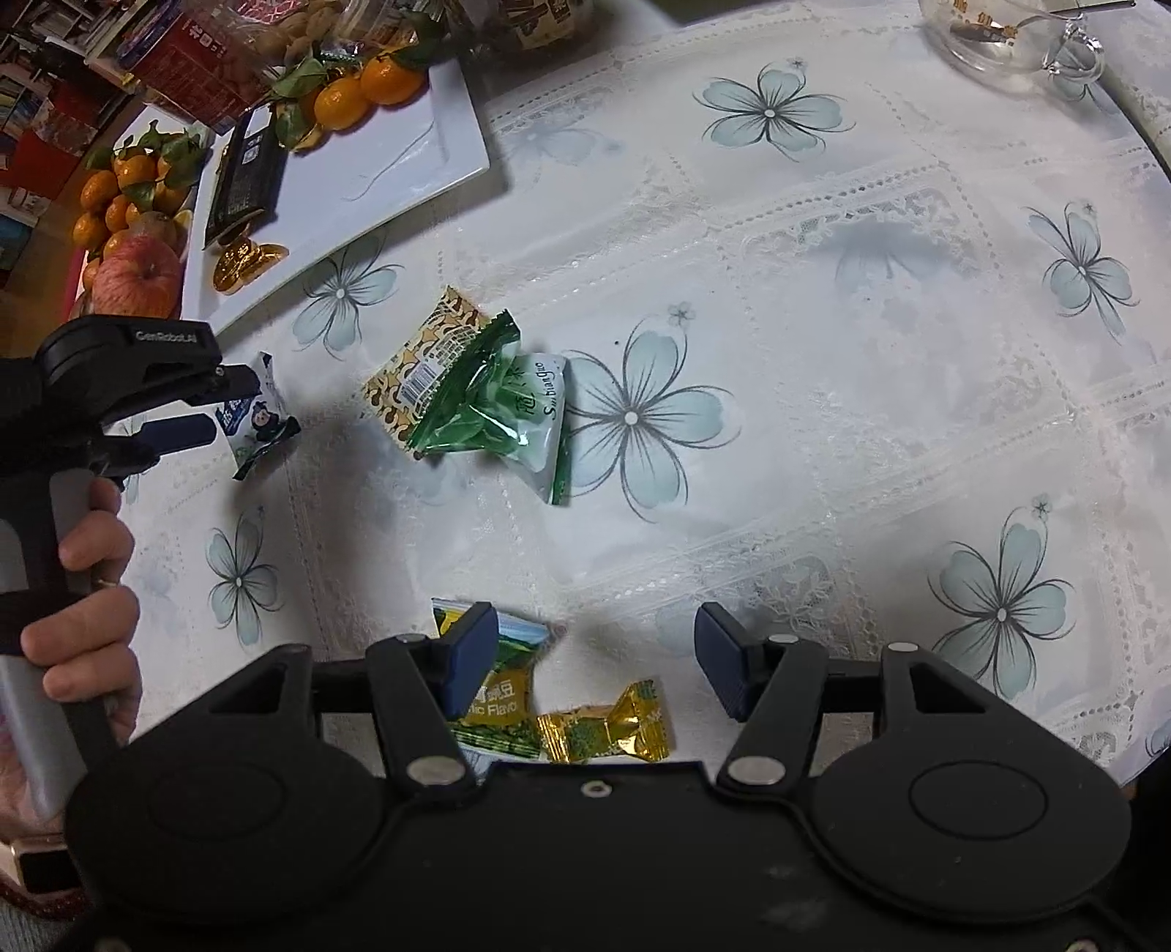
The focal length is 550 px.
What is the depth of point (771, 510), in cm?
21.0
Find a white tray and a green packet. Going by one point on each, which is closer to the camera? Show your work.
White tray: pixel (429, 143), depth ≈ 26.8 cm
Green packet: pixel (461, 388), depth ≈ 21.4 cm
Comparison: 21.4 < 26.8
Closer to the camera: green packet
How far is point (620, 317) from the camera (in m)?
0.233
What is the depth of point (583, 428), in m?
0.232
